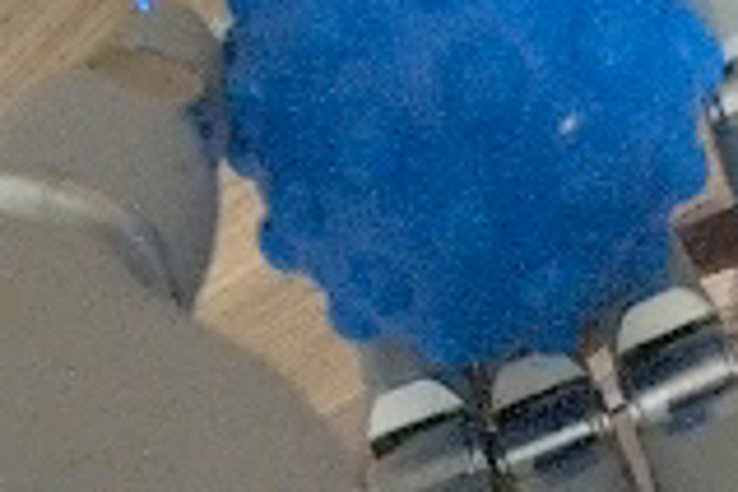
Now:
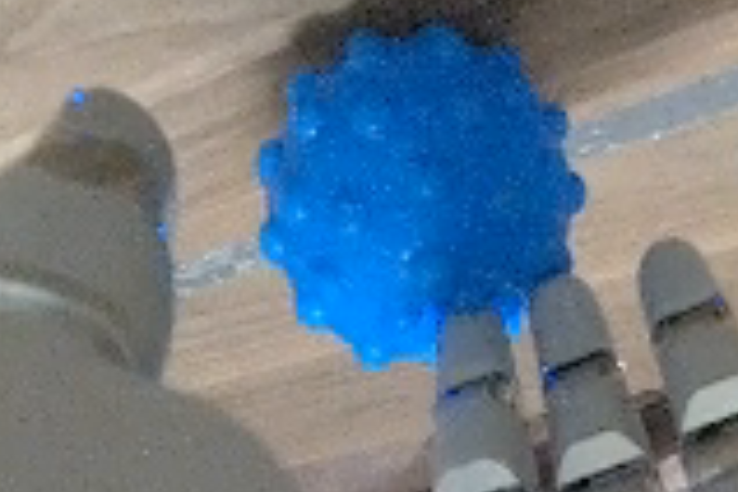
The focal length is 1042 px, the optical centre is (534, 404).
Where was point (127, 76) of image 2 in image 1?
out of view
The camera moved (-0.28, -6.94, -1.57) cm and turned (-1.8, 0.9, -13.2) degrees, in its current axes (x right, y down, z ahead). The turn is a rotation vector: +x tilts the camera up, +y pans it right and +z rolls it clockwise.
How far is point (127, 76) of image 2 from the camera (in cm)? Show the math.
Match in image 1: out of view, so can't triangulate
Estimated depth: about 20.3 cm
